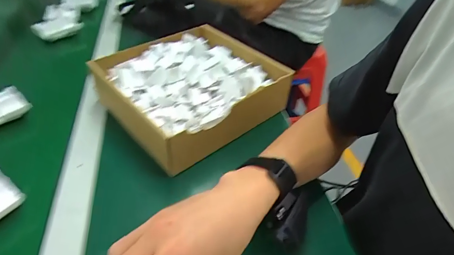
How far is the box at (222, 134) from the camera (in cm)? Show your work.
Opposite edges: (148, 154), (289, 67)
True span: about 27.6 cm
Span in pixels = sqrt((289 - 148)^2 + (154 - 67)^2) = 166 px
Focal length: about 290 px
Distance = focal length * true span / span in pixels = 290 * 27.6 / 166 = 48.2 cm
